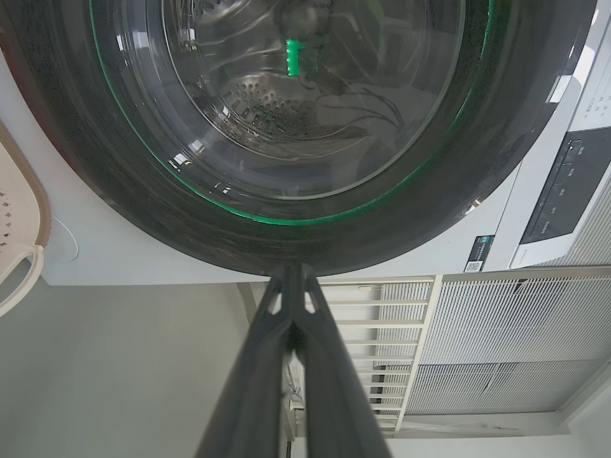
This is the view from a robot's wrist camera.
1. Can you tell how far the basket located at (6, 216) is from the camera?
35.7 centimeters.
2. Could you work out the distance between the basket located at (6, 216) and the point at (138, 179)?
20.3 centimeters.
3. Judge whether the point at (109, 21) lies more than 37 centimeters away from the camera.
No.
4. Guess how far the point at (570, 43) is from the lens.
24.2 centimeters.
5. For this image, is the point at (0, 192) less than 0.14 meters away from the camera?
No.
